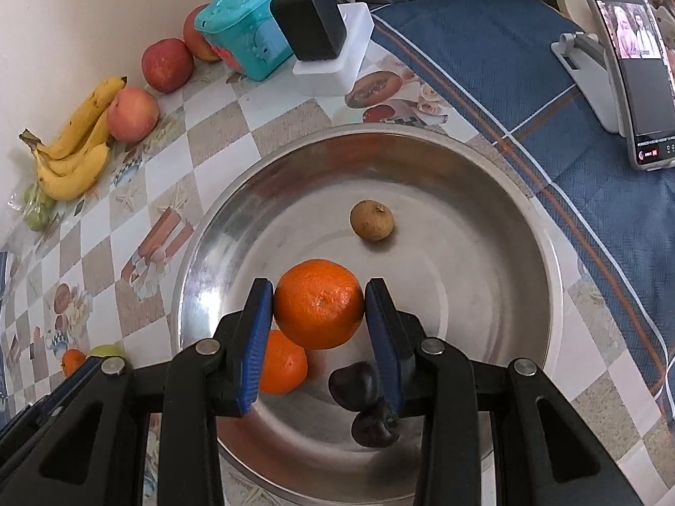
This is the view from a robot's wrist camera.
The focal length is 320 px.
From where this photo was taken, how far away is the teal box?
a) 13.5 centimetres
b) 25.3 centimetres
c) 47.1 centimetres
b
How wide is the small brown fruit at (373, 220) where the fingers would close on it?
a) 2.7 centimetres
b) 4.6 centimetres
a
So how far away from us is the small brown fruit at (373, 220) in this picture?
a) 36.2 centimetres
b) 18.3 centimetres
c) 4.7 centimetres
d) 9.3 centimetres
b
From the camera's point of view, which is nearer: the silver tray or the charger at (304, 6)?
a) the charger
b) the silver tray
b
